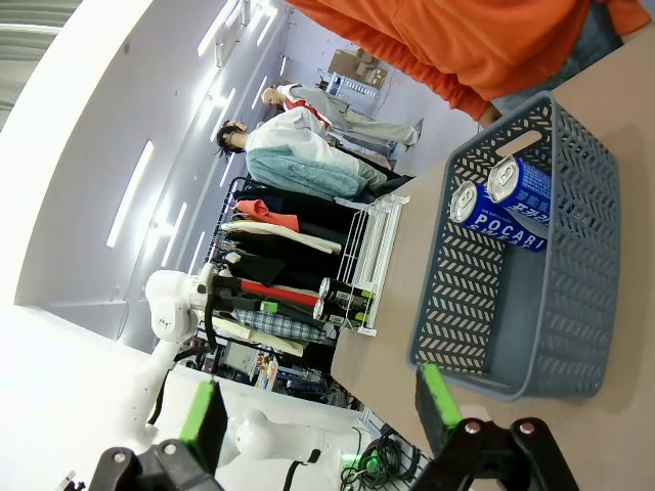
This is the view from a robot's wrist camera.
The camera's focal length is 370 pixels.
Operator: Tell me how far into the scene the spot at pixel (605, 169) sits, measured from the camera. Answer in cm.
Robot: 32.9 cm
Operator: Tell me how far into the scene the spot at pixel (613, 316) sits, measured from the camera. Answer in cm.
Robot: 29.8 cm
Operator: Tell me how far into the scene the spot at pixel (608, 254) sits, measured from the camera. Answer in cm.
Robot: 31.0 cm
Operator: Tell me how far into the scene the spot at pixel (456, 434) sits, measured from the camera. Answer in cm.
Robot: 9.0 cm
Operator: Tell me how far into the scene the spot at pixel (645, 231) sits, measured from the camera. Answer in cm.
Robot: 28.0 cm
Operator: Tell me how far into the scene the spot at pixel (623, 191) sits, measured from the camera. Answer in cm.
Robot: 31.8 cm
